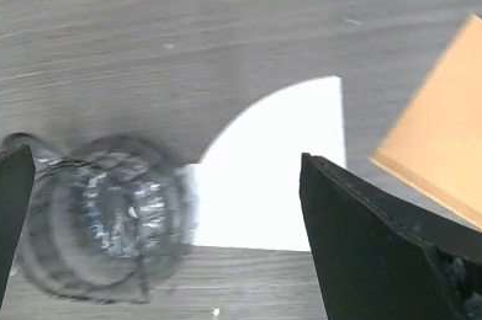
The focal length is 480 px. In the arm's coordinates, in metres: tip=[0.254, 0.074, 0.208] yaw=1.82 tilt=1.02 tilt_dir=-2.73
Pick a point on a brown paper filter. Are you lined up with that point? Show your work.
Brown paper filter: pixel (475, 139)
Spot straight below the gripper: (240, 168)
Gap right in the picture ≈ 0.151 m
Gap up in the picture ≈ 0.018 m
Picture right, in the arm's axes = (cos(yaw), sin(yaw)) = (cos(1.82), sin(1.82)) = (-0.247, 0.969)
Picture up, in the arm's axes = (-sin(yaw), cos(yaw)) = (-0.969, -0.247)
Move = gap right × picture right + gap up × picture up = 0.151 × (-0.247, 0.969) + 0.018 × (-0.969, -0.247) = (-0.055, 0.142) m
Target = tip + move = (0.254, 0.074) + (-0.055, 0.142) = (0.199, 0.216) m
Distance to move = √((-0.055)² + 0.142²) = 0.152 m
Lined up (within 0.02 m)? 0.152 ≥ 0.02, so no
